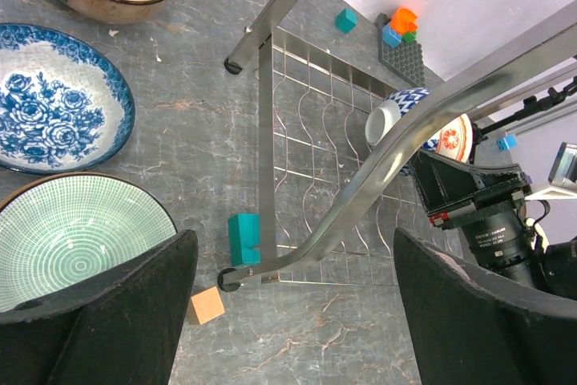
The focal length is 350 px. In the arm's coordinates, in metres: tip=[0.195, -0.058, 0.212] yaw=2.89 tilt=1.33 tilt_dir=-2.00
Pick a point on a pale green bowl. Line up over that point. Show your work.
Pale green bowl: at (79, 220)
Spot straight below the gripper: (159, 288)
Offset right in the picture ≈ -0.073 m
Offset up in the picture ≈ 0.039 m
Picture right, in the arm's axes = (cos(yaw), sin(yaw)) = (cos(2.89), sin(2.89)) = (-0.969, 0.249)
Picture up, in the arm's axes = (-sin(yaw), cos(yaw)) = (-0.249, -0.969)
Move = offset right · picture right + offset up · picture up = -0.073 · (-0.969, 0.249) + 0.039 · (-0.249, -0.969) = (0.061, -0.056) m
New position = tip + move = (0.195, -0.058) + (0.061, -0.056) = (0.256, -0.114) m
Length of the move = √(0.061² + (-0.056)²) = 0.083 m
Lined up before moving (within 0.02 m)? 0.083 ≥ 0.02, so no
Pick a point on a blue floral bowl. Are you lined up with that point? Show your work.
Blue floral bowl: at (44, 107)
Spot straight below the gripper: (159, 288)
Offset right in the picture ≈ -0.117 m
Offset up in the picture ≈ 0.136 m
Picture right, in the arm's axes = (cos(yaw), sin(yaw)) = (cos(2.89), sin(2.89)) = (-0.969, 0.249)
Picture up, in the arm's axes = (-sin(yaw), cos(yaw)) = (-0.249, -0.969)
Move = offset right · picture right + offset up · picture up = -0.117 · (-0.969, 0.249) + 0.136 · (-0.249, -0.969) = (0.080, -0.161) m
New position = tip + move = (0.195, -0.058) + (0.080, -0.161) = (0.275, -0.219) m
Length of the move = √(0.080² + (-0.161)²) = 0.180 m
Lined up (within 0.02 m)? 0.180 ≥ 0.02, so no
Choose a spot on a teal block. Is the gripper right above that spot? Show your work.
Teal block: at (244, 222)
Spot straight below the gripper: (159, 288)
Offset right in the picture ≈ 0.067 m
Offset up in the picture ≈ 0.067 m
Picture right, in the arm's axes = (cos(yaw), sin(yaw)) = (cos(2.89), sin(2.89)) = (-0.969, 0.249)
Picture up, in the arm's axes = (-sin(yaw), cos(yaw)) = (-0.249, -0.969)
Move = offset right · picture right + offset up · picture up = 0.067 · (-0.969, 0.249) + 0.067 · (-0.249, -0.969) = (-0.082, -0.048) m
New position = tip + move = (0.195, -0.058) + (-0.082, -0.048) = (0.113, -0.106) m
Length of the move = √((-0.082)² + (-0.048)²) = 0.095 m
Lined up (within 0.02 m)? 0.095 ≥ 0.02, so no
